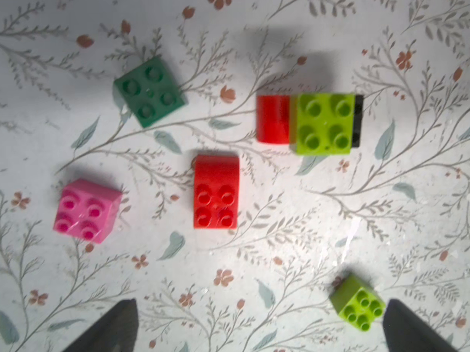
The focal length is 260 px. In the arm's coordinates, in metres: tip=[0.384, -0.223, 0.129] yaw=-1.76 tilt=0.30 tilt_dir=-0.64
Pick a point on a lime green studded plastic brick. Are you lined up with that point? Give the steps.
Lime green studded plastic brick: at (358, 304)
Where the gripper would land: (240, 215)
Offset right in the image ≈ 0.099 m
Offset up in the image ≈ -0.081 m
Image right, in the arm's axes = (cos(yaw), sin(yaw)) = (cos(-1.76), sin(-1.76)) = (-0.188, -0.982)
Image up, in the arm's axes = (-sin(yaw), cos(yaw)) = (0.982, -0.188)
Move = offset right × image right + offset up × image up = 0.099 × (-0.188, -0.982) + (-0.081) × (0.982, -0.188) = (-0.098, -0.082) m
Goal = tip + move = (0.384, -0.223) + (-0.098, -0.082) = (0.286, -0.305) m
Distance to move = √((-0.098)² + (-0.082)²) = 0.128 m
Lined up (within 0.02 m)? 0.128 ≥ 0.02, so no
